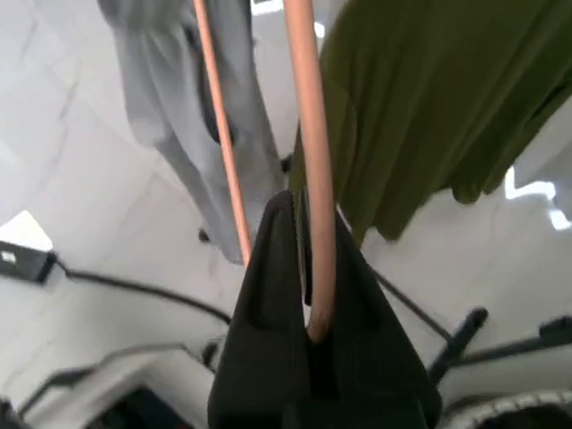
So how far away from us is the spot at (40, 45) in this picture, in inches?
About 60 in
What depth would a depth sensor at the camera report for the spot at (552, 381), in inches?
About 43 in
Roughly how far is the spot at (500, 214) from the spot at (166, 318) in the actual scene, in inches?
About 42 in
